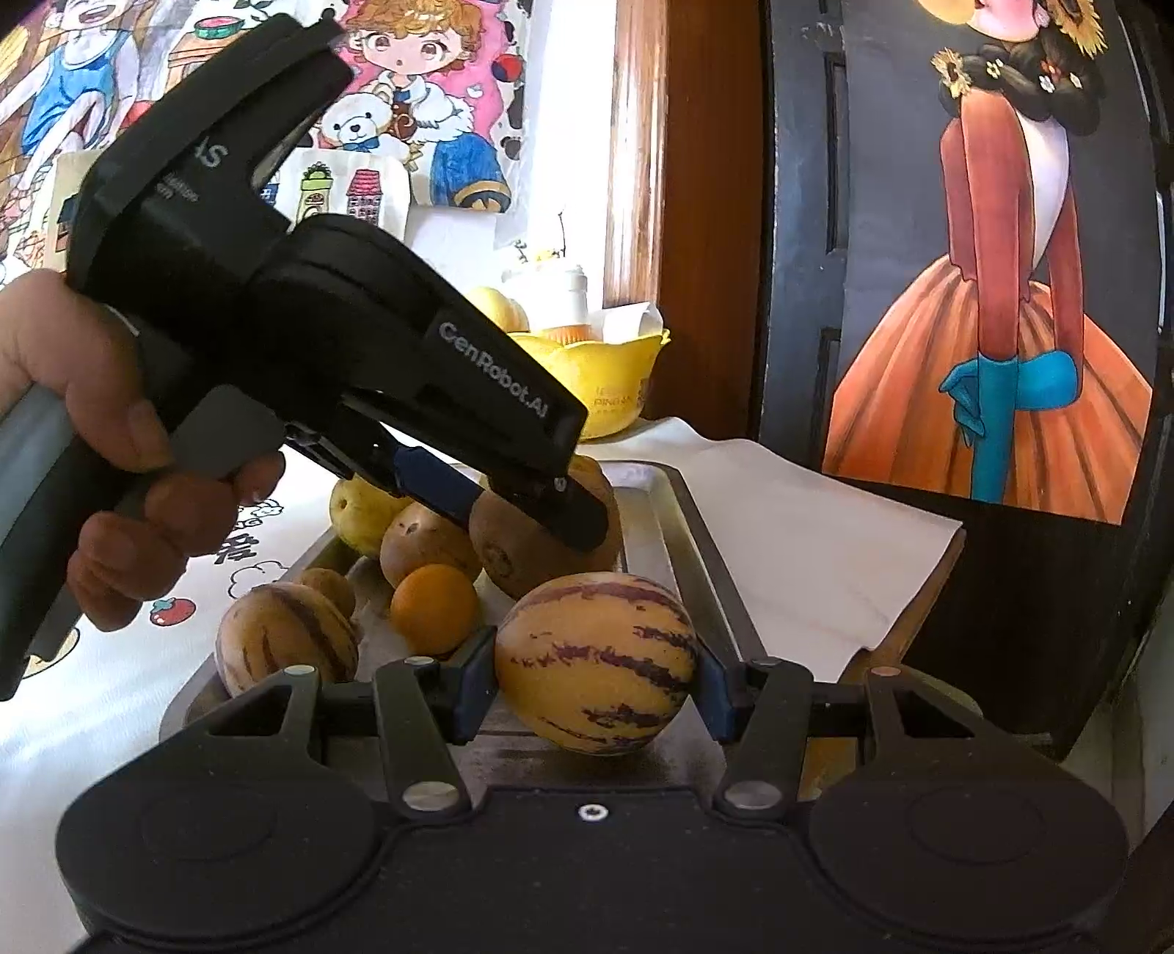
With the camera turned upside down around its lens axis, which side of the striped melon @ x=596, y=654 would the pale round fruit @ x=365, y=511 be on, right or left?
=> right
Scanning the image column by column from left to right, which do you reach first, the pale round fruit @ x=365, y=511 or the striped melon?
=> the pale round fruit
